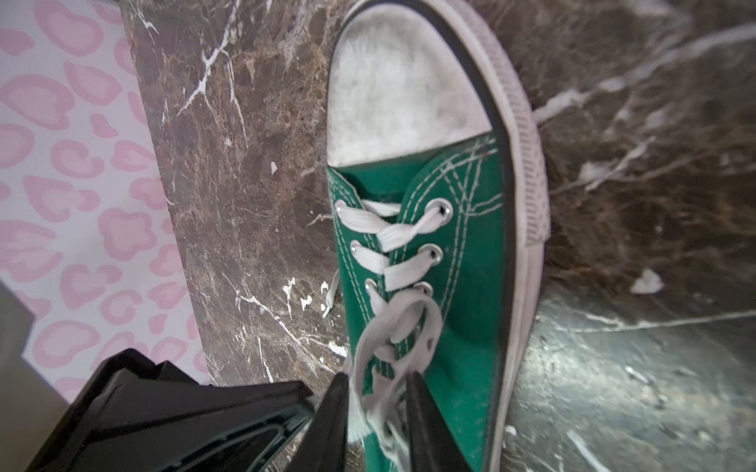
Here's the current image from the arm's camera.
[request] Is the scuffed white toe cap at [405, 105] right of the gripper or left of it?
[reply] Right.
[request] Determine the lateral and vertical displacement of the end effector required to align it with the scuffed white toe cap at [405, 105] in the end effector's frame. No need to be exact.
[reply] Right: 0.01 metres and up: 0.08 metres.
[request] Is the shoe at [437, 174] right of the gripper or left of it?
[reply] Right.
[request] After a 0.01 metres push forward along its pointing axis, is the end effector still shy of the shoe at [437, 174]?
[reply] Yes.
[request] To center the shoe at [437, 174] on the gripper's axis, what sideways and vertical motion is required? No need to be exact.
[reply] Right: 0.02 metres and up: 0.07 metres.
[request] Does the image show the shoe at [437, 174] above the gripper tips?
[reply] Yes.
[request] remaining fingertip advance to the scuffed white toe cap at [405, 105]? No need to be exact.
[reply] Approx. 0.03 metres.
